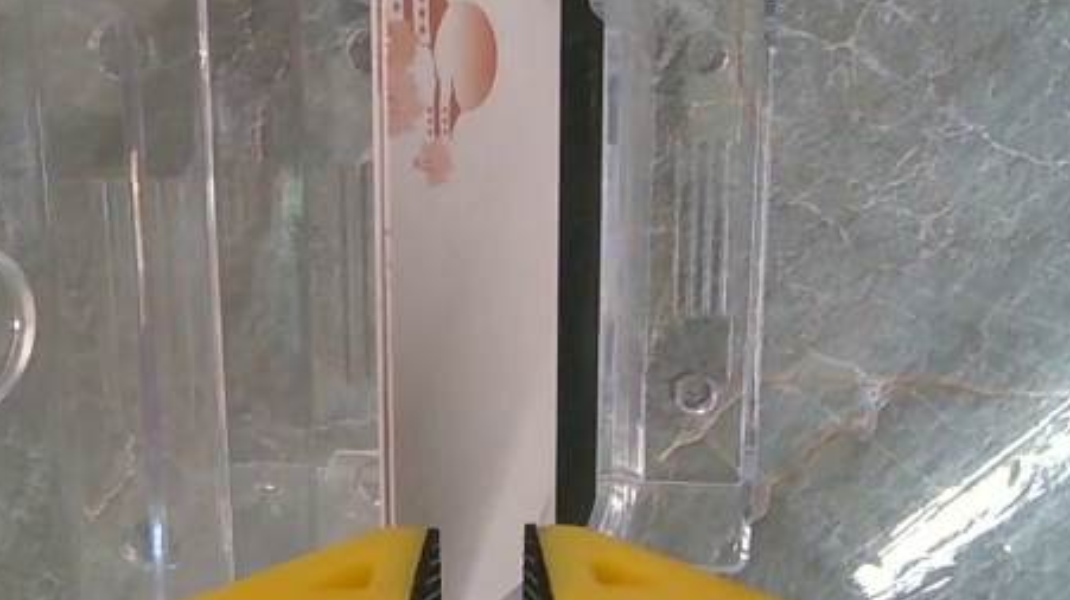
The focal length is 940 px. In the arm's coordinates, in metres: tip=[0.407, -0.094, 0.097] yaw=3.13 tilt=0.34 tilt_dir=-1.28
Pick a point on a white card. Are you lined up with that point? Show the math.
White card: pixel (468, 292)
Spot straight below the gripper: (503, 464)
Error right in the image ≈ -0.003 m
Error up in the image ≈ 0.023 m
Image right, in the arm's axes = (cos(yaw), sin(yaw)) = (cos(3.13), sin(3.13)) = (-1.000, 0.012)
Image up, in the arm's axes = (-sin(yaw), cos(yaw)) = (-0.012, -1.000)
Move = error right × image right + error up × image up = -0.003 × (-1.000, 0.012) + 0.023 × (-0.012, -1.000) = (0.003, -0.023) m
New position = tip + move = (0.407, -0.094) + (0.003, -0.023) = (0.410, -0.117) m
Length of the move = √(0.003² + (-0.023)²) = 0.023 m
Lined up (within 0.02 m)? 0.023 ≥ 0.02, so no
